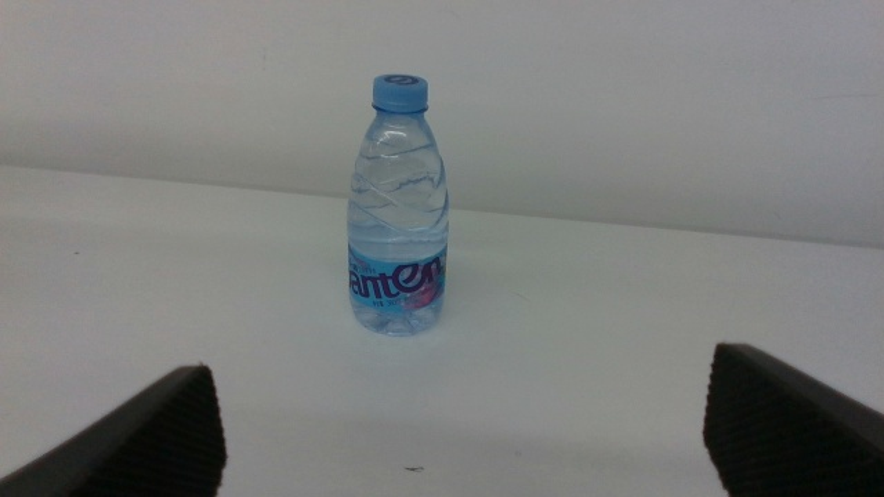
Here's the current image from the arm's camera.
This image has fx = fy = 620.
From this vantage point, how far off is the bottle?
35.8 cm.
Sideways, where's the bottle compared to the fingertips?
3.2 cm left.
